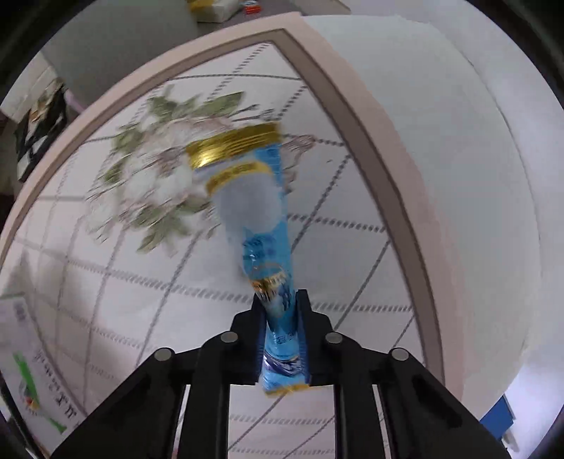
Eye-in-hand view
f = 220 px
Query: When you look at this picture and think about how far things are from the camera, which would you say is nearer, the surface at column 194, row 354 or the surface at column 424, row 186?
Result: The surface at column 194, row 354 is closer to the camera.
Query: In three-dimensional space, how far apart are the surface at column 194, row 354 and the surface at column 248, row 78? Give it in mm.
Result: About 199 mm.
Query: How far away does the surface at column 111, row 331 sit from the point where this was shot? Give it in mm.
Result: 141 mm or so.
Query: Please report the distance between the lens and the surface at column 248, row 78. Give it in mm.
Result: It's 149 mm away.
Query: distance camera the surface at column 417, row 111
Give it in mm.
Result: About 160 mm from the camera.
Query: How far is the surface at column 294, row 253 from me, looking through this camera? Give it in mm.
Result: About 151 mm.
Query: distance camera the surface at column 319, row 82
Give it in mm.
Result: 152 mm, roughly.
